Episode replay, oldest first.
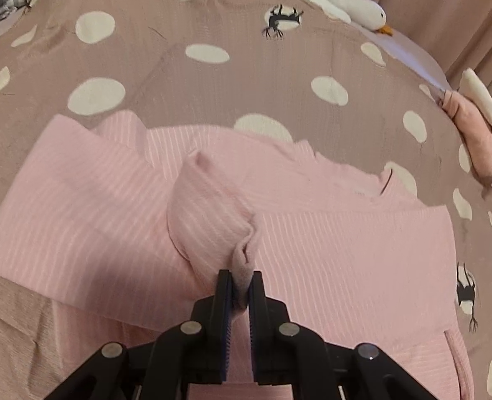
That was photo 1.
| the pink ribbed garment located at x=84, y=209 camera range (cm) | 13.1 |
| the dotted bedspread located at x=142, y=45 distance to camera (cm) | 30.9 |
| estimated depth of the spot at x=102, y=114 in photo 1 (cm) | 22.2 |
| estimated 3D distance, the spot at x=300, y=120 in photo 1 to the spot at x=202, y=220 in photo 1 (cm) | 23.0 |
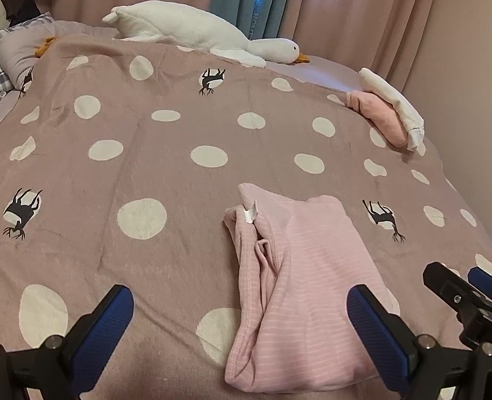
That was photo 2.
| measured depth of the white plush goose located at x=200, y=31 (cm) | 69.4 |
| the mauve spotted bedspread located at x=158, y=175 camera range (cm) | 39.2 |
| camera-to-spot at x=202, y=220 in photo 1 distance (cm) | 13.3 |
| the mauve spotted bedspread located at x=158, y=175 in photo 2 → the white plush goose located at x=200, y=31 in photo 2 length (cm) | 59.3 |
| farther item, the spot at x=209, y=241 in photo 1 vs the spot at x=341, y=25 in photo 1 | spot at x=341, y=25 in photo 1 |
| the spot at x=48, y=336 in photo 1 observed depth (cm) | 10.6 |
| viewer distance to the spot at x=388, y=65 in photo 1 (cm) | 44.1 |
